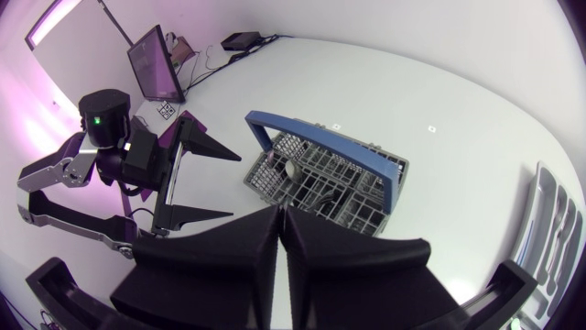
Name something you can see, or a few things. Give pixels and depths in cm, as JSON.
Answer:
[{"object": "basket", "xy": [326, 179], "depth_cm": 29.3}]

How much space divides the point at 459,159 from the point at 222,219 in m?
0.55

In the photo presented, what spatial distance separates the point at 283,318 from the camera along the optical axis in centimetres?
28.8

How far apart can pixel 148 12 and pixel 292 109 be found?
2291 millimetres

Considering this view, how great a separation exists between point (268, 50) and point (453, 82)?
2.461ft

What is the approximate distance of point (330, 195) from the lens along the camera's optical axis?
272mm

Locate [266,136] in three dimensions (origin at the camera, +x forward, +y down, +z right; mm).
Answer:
(330, -29, -28)

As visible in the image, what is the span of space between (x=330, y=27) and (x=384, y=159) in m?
0.72

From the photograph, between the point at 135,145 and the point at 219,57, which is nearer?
the point at 135,145

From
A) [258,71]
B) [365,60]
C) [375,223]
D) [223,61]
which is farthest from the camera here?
[223,61]

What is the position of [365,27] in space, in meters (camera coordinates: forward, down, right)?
(0.582, -0.435, 0.279)

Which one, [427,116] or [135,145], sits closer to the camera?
[135,145]

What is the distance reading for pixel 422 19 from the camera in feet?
1.33

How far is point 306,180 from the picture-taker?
0.30m

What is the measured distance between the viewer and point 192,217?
0.723 ft

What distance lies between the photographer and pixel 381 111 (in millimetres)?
466

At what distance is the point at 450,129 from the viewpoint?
367 millimetres

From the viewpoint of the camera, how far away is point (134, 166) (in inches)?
6.77
